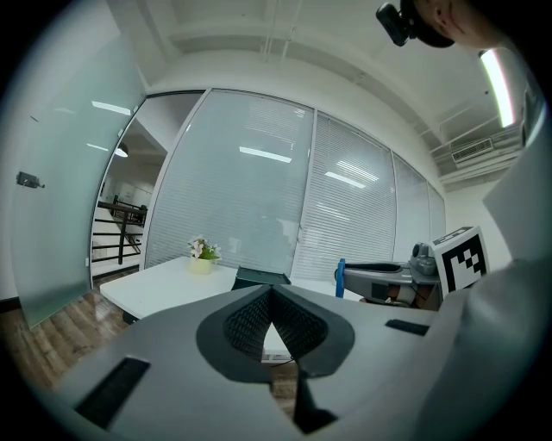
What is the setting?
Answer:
It is an indoor office with glass walls, blinds and a wood-look floor.
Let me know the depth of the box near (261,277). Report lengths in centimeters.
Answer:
About 59.1 cm
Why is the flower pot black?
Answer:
It isn't; it's pale yellow-green.
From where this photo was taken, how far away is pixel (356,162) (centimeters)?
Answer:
About 111.7 cm
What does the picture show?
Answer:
A fisheye view over a grey and black gripper shows an office with glass partitions, a white table with a potted plant, and another device bearing a black and white marker.
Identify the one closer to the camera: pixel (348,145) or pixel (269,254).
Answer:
Pixel (269,254)
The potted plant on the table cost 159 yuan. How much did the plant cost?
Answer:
159 yuan
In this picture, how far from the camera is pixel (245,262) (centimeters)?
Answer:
About 87.0 cm
